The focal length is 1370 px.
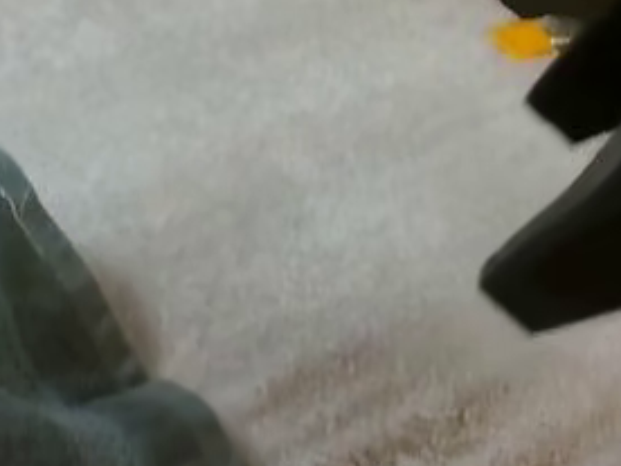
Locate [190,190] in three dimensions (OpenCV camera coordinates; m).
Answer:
(-0.055, -0.020, 0.630)

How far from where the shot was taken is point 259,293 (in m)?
0.59

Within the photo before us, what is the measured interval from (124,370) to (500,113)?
0.948ft

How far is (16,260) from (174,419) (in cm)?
9.3

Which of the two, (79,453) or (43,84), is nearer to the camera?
(79,453)

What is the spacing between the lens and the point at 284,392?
558 mm

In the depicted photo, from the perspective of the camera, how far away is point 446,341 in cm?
60.4

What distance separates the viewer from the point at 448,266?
0.64 metres

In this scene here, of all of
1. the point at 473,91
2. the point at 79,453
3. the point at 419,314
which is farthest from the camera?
the point at 473,91

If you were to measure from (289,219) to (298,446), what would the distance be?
130 millimetres

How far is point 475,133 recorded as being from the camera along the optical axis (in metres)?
0.72

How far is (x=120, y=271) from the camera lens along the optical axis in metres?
0.58

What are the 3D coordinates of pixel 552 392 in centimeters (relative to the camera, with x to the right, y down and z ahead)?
(10.6, 7.0, 59.9)

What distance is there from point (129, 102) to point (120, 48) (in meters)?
0.04

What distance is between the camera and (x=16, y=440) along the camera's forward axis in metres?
0.50

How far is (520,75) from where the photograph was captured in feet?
2.51

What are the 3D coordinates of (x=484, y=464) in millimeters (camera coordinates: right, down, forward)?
(72, 95, 559)

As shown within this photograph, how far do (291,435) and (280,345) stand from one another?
0.05m

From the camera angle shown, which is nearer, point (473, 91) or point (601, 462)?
point (601, 462)

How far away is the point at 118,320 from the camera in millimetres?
559

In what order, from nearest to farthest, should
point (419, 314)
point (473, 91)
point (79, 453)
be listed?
point (79, 453) → point (419, 314) → point (473, 91)

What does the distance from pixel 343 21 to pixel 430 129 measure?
3.49 inches
